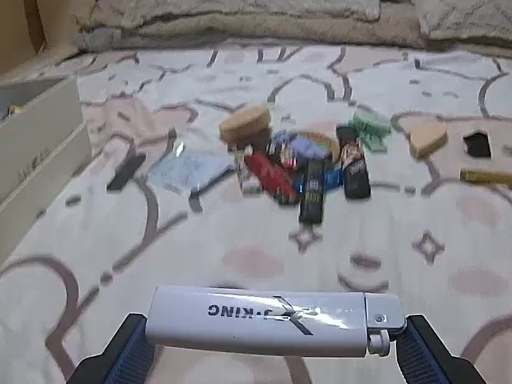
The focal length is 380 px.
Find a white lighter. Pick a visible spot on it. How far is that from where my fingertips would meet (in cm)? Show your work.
Where the fingertips would meet: pixel (280, 325), depth ≈ 12.9 cm
White lighter: pixel (274, 321), depth ≈ 10.7 cm
Ahead = object depth - fingertip depth = 10.7 - 12.9 = -2.2 cm
Right of the fingertips ≈ -0.2 cm
Down from the fingertips ≈ -0.8 cm
Distance = √(ahead² + right² + down²) = √((-2.2)² + (-0.2)² + (-0.8)²) = 2.3 cm
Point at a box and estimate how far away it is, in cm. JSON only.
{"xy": [27, 166], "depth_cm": 34.4}
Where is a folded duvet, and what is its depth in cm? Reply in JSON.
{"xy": [336, 0], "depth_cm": 82.2}
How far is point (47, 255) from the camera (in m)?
0.311
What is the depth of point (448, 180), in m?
0.361
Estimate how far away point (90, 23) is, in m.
0.908
